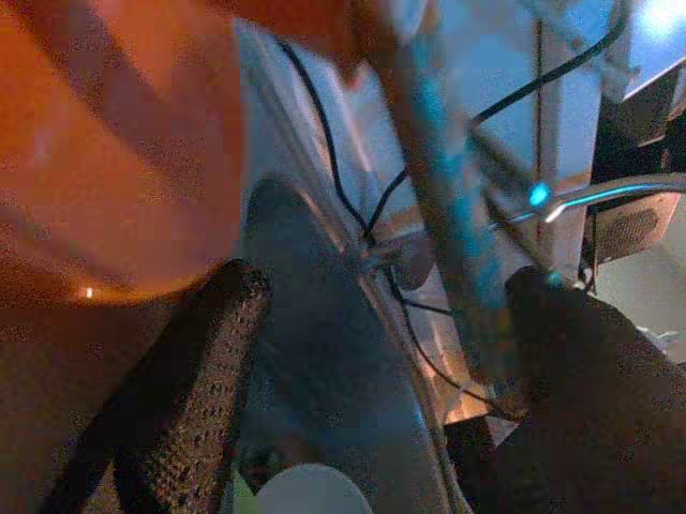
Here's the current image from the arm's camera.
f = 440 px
Q1. What's the distance to point <234, 358> from the camera position?
Options: 14.3 centimeters | 7.7 centimeters | 26.8 centimeters
A1. 7.7 centimeters

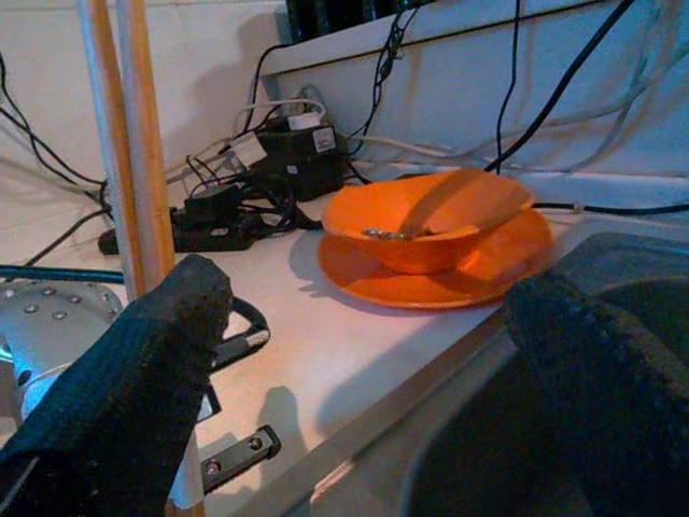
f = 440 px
Q2. What's the distance to point <356, 445> from the camera position?
Options: 22.5 centimeters | 41.0 centimeters
A2. 22.5 centimeters

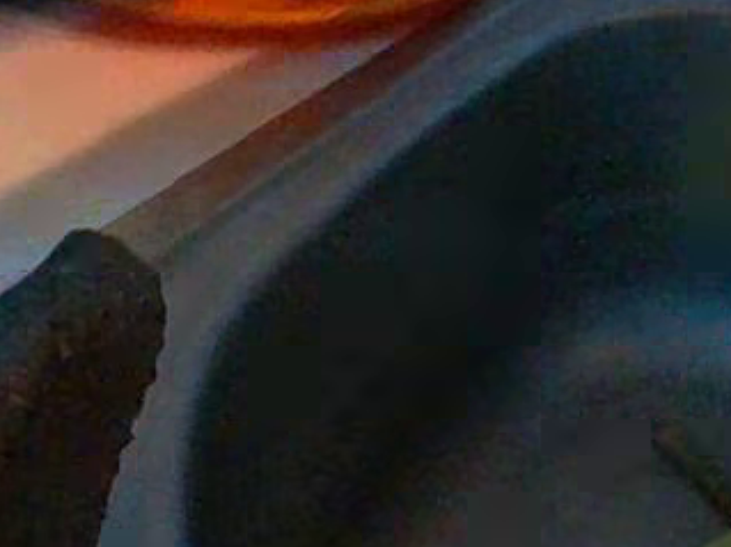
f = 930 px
Q3. What's the distance to point <273, 262> from the camera position?
Options: 40.1 centimeters | 21.6 centimeters
A3. 21.6 centimeters

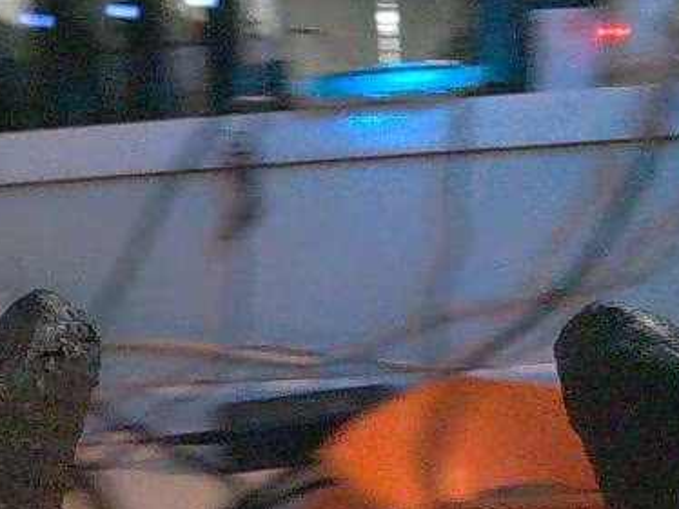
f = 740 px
Q4. What's the distance to point <142, 442> from the camera position?
Options: 83.6 centimeters | 29.3 centimeters | 17.3 centimeters | 49.5 centimeters
A4. 49.5 centimeters

